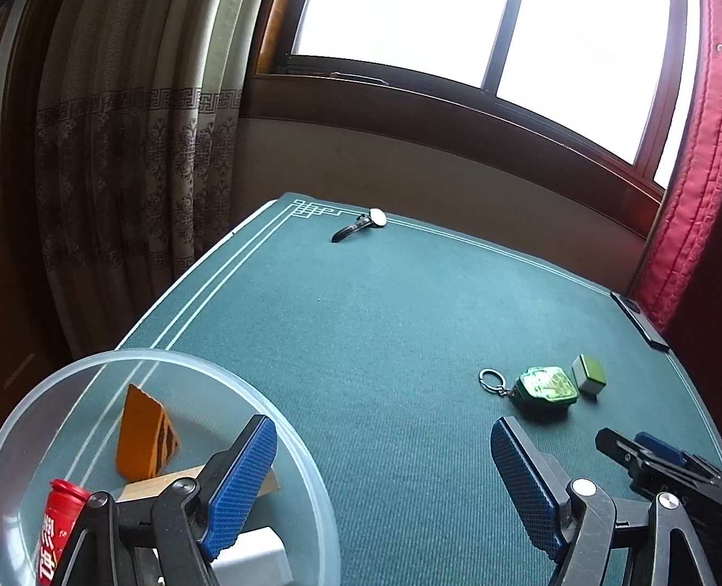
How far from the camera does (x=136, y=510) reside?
0.059 metres

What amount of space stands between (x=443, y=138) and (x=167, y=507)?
0.741 meters

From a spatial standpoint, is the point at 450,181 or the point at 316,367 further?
the point at 450,181

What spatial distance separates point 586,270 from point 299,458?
0.838 meters

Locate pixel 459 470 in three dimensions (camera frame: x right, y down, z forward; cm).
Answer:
(6.5, 11.8, 19.0)

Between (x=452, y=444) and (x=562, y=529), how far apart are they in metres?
0.165

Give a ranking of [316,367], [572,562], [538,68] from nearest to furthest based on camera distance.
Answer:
[572,562] → [316,367] → [538,68]

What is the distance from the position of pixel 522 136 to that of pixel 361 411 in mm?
677

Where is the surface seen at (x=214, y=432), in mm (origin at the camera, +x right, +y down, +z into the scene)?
(-95, 86, 182)

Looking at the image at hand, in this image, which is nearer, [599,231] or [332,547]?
[332,547]

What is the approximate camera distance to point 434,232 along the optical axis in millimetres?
538

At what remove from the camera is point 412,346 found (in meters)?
0.290

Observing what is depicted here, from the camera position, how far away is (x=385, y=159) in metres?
0.691

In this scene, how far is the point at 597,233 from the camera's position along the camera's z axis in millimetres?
658

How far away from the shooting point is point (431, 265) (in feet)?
1.409

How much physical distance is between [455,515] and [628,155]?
101.9 centimetres

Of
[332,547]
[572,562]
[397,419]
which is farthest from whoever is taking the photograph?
[397,419]

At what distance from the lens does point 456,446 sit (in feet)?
0.679

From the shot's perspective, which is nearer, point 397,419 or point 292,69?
point 397,419

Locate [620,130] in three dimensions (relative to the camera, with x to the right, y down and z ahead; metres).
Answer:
(0.710, -0.488, 0.626)

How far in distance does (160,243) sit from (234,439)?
0.708 metres

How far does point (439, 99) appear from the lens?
1.991ft

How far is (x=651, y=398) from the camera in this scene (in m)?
0.288
